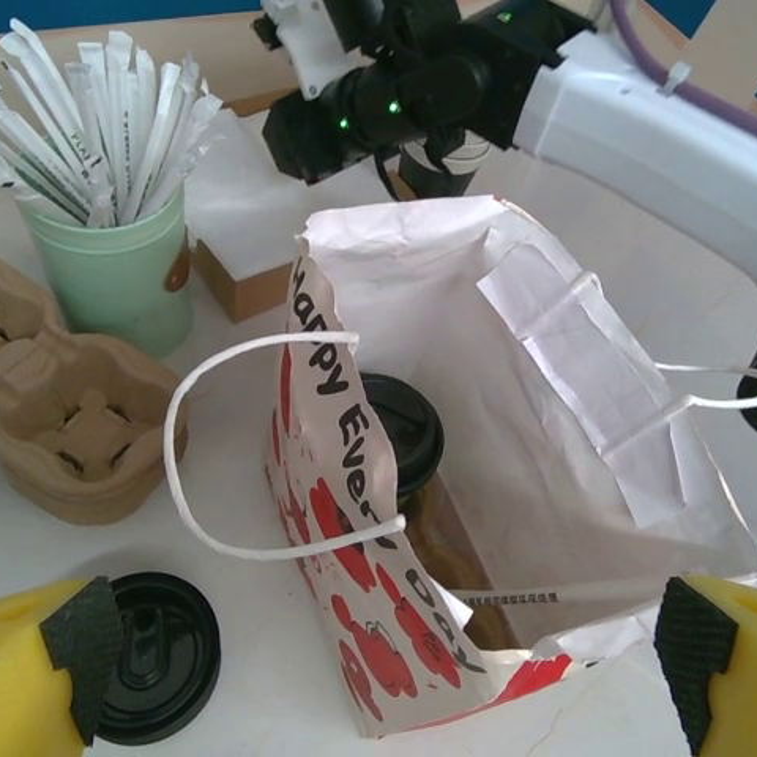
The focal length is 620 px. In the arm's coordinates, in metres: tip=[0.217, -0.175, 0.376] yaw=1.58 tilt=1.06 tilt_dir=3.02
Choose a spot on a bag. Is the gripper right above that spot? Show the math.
Bag: pixel (563, 395)
Going straight down, the gripper lands at: (264, 753)
Error right in the image ≈ 0.125 m
Error up in the image ≈ 0.145 m
Image right, in the arm's axes = (cos(yaw), sin(yaw)) = (cos(1.58), sin(1.58)) = (-0.009, 1.000)
Image up, in the arm's axes = (-sin(yaw), cos(yaw)) = (-1.000, -0.009)
Move = error right × image right + error up × image up = 0.125 × (-0.009, 1.000) + 0.145 × (-1.000, -0.009) = (-0.146, 0.124) m
New position = tip + move = (0.217, -0.175) + (-0.146, 0.124) = (0.071, -0.051) m
Distance to move = √((-0.146)² + 0.124²) = 0.192 m
Lined up (within 0.02 m)? 0.192 ≥ 0.02, so no
